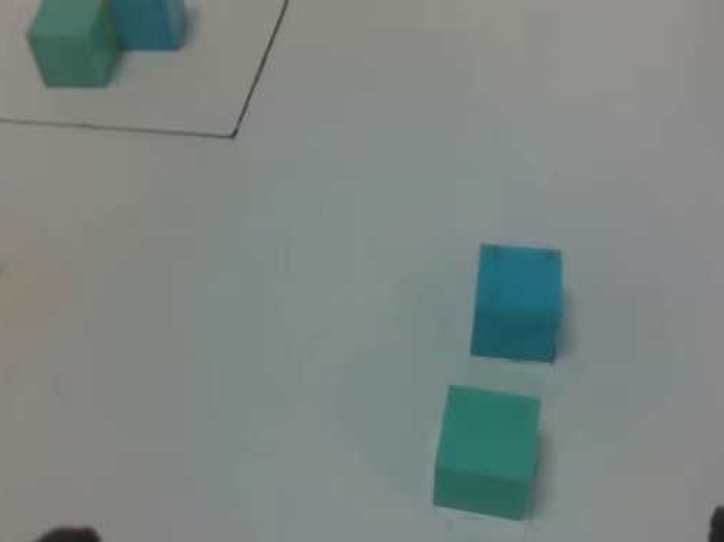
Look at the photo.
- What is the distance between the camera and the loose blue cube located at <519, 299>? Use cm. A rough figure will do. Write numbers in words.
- forty centimetres
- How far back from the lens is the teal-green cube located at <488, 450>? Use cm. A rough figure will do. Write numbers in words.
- thirty-six centimetres
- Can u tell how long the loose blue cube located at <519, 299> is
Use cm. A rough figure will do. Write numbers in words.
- six centimetres
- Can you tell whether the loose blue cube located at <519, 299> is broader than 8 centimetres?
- no
